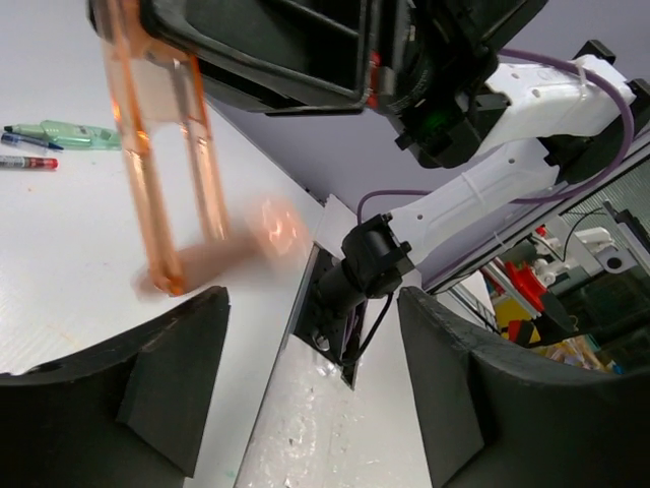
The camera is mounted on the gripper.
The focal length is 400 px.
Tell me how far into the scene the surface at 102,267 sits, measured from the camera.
354mm.
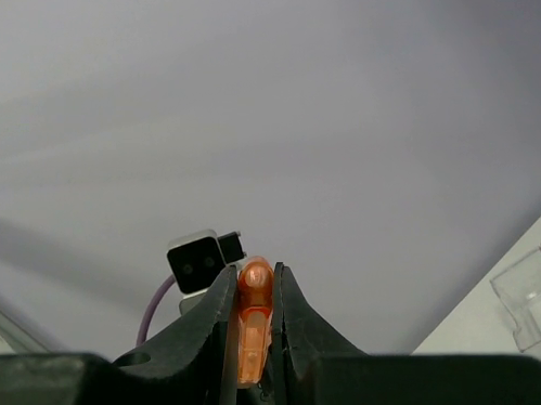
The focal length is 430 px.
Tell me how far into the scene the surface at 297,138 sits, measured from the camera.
713mm.
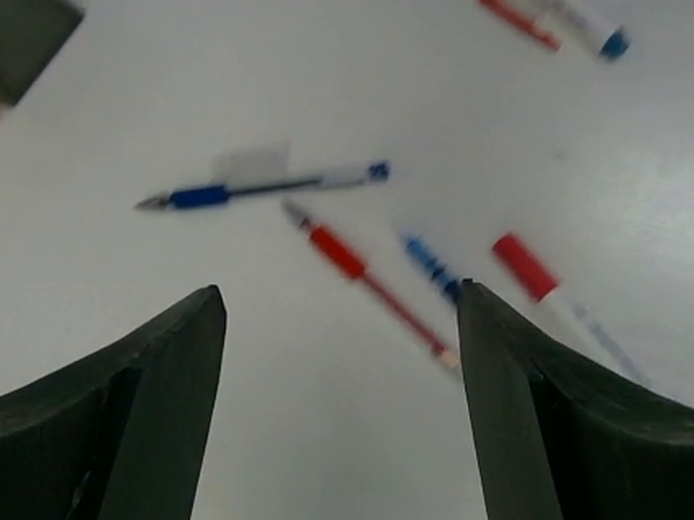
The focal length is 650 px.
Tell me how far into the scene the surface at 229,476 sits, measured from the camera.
311mm.
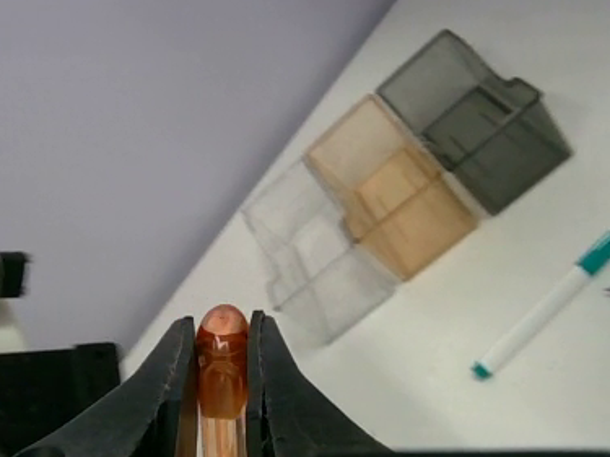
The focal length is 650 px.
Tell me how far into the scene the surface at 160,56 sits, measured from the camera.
686mm.
